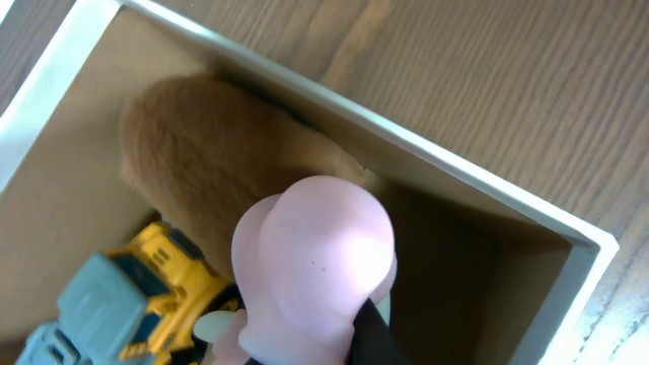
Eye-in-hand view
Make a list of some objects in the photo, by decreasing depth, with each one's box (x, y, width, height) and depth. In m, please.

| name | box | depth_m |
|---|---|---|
| white cardboard box | [0, 0, 618, 365] | 0.157 |
| brown plush toy | [121, 74, 243, 205] | 0.124 |
| yellow toy truck | [16, 222, 226, 143] | 0.121 |

